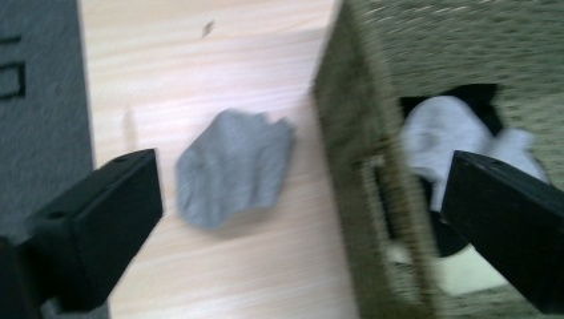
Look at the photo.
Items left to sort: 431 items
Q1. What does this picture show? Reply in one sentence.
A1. A gripper is held over a pale wooden surface with a crumpled grey cloth item on it, next to a basket holding more cloth items.

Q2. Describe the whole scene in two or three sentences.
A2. A crumpled grey piece of fabric lies on a light wooden surface between the two dark fingers of a gripper. On the right is a brownish-green basket with pale and black fabric items inside. A dark grey surface runs along the left side, and the picture is blurry.

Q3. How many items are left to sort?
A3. 431 items

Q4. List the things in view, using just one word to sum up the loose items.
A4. Cloths

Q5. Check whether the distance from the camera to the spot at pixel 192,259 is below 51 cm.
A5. yes

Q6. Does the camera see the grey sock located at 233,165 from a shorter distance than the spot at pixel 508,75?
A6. yes

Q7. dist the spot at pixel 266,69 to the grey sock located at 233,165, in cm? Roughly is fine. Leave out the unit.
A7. 10

